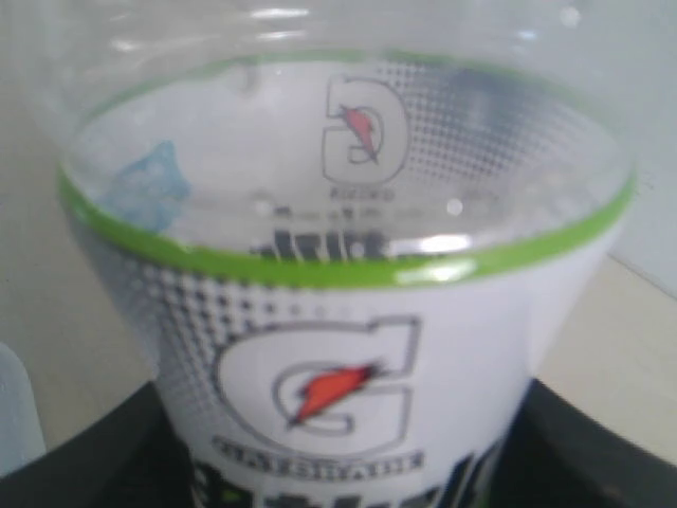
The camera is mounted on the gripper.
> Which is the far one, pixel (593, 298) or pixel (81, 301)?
pixel (593, 298)
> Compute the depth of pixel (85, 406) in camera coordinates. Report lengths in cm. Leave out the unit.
19.4
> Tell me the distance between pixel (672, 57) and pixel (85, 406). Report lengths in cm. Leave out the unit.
26.5
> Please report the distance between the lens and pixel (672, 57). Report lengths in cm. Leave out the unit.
21.2
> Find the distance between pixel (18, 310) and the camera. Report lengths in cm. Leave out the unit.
21.9
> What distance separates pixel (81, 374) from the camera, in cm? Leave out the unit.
20.3
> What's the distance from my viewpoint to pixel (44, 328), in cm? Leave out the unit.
21.4
